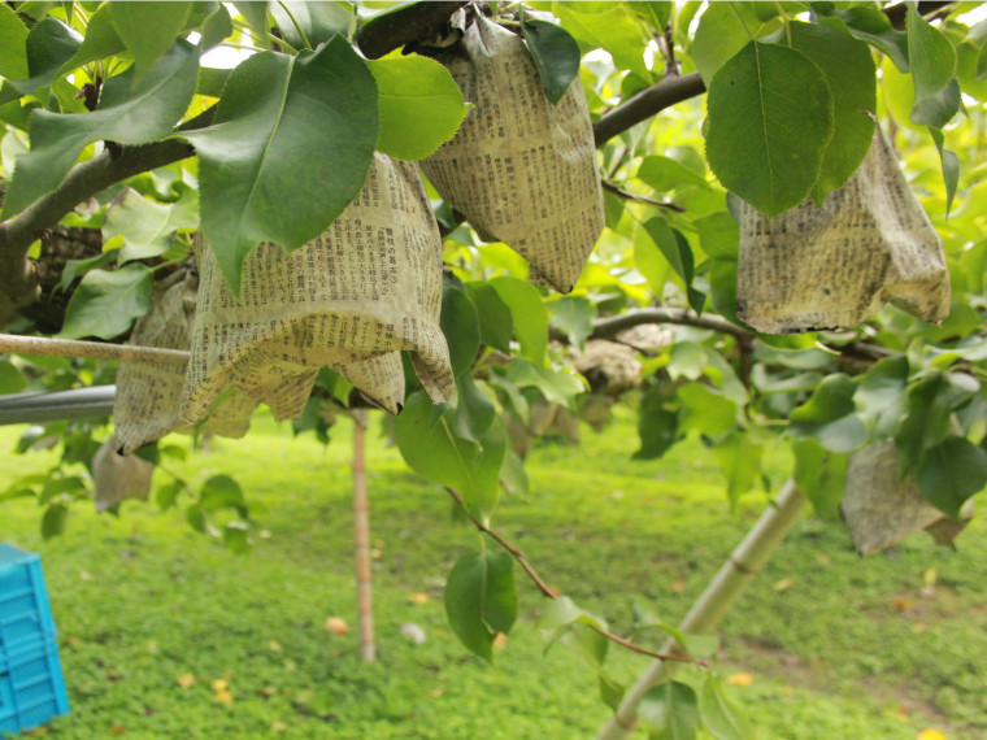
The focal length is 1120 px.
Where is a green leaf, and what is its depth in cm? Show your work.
Pixel: (281, 149)
Endpoints: (218, 261), (348, 46)
Span in the image = sqrt((348 - 218)^2 + (261 - 46)^2) = 251 px
Real span: about 12.4 cm
Depth = focal length * real span / span in the image = 1120 * 12.4 / 251 = 55.3 cm
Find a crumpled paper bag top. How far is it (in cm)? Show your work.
Pixel: (520, 155)
Endpoints: (462, 12), (569, 290)
Span in the image = sqrt((569 - 462)^2 + (290 - 12)^2) = 298 px
Real span: about 18.9 cm
Depth = focal length * real span / span in the image = 1120 * 18.9 / 298 = 71.0 cm
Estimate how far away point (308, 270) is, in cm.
59.8
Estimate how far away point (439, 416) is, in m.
0.898
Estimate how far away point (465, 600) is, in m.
1.019
